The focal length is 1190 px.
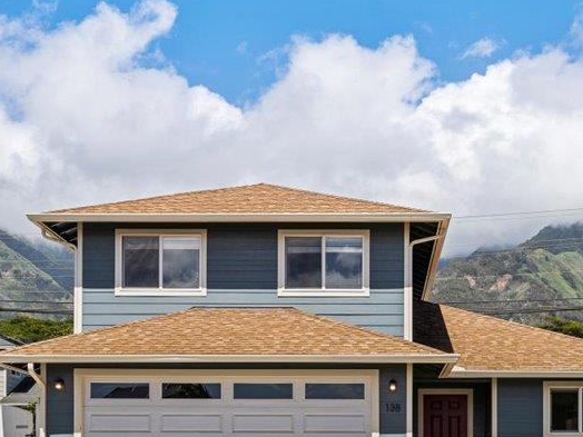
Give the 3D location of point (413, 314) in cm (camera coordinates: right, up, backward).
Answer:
(264, -208, -2575)

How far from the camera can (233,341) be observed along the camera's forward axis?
20.9 m

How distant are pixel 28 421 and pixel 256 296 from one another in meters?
4.76

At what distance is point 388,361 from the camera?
2045 cm

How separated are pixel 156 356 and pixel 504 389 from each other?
6.67 meters

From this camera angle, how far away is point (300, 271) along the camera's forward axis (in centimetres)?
2306

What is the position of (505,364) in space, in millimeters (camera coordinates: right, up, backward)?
(4028, -2744, -22231)

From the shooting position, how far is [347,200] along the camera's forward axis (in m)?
23.9

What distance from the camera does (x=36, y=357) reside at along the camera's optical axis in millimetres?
20480

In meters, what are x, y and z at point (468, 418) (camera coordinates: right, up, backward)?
(3.44, -3.88, -22.93)

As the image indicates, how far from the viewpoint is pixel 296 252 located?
909 inches

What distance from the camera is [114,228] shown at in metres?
23.1

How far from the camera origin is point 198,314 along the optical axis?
22.7m

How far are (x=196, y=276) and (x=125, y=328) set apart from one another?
6.07ft

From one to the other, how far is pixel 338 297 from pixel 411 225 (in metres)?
1.96

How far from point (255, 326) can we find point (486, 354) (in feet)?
15.2

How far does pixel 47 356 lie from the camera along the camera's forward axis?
67.2 ft

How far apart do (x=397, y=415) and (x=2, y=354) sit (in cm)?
688
